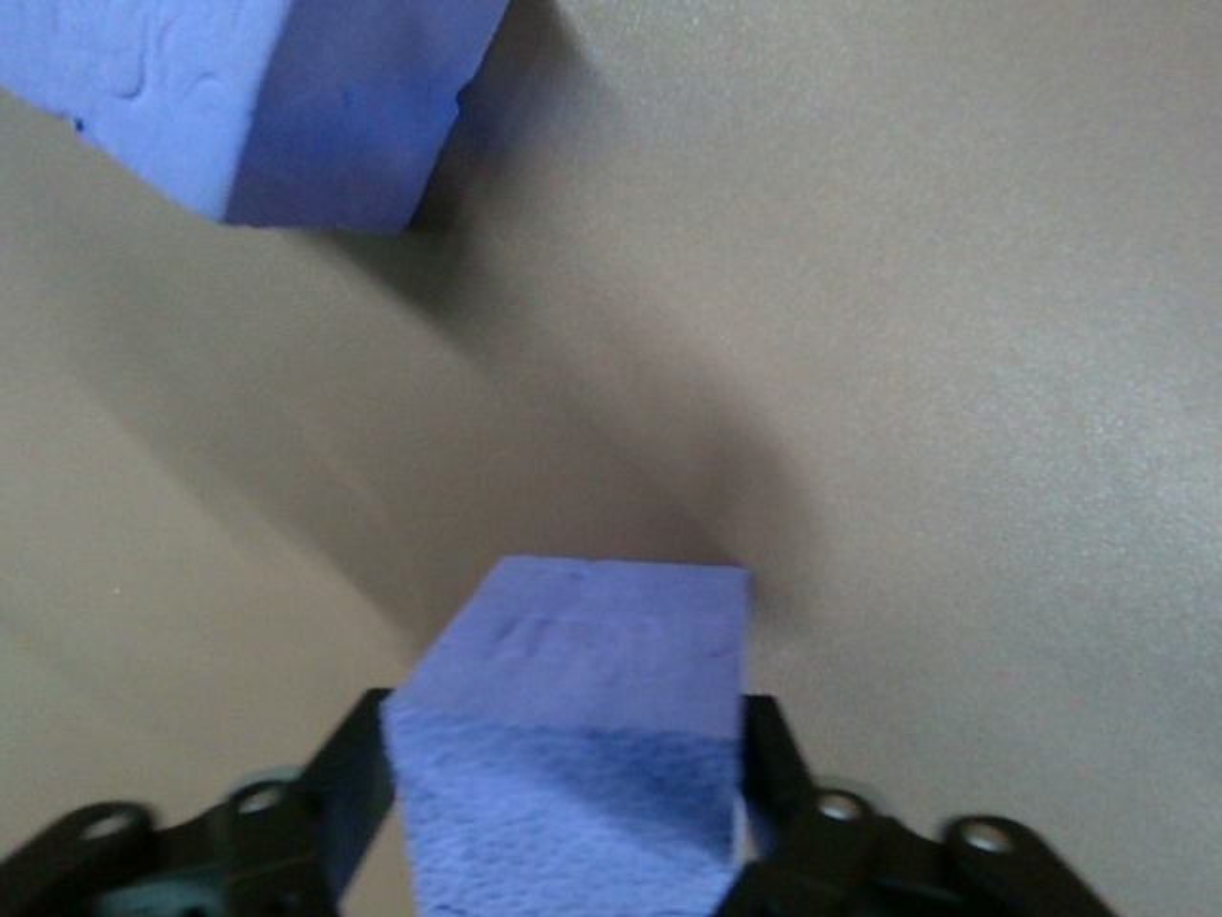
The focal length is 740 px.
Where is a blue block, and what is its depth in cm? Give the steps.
Position in the image: (562, 734)
Edges: (386, 737), (737, 737)
Size in pixels = 737 - 386 = 351 px
True size ≈ 5.5 cm
Depth = focal length * true size / size in pixels = 740 * 5.5 / 351 = 11.6 cm
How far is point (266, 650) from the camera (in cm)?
20.5
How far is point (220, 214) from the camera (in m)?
0.10
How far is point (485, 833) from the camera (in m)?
0.12
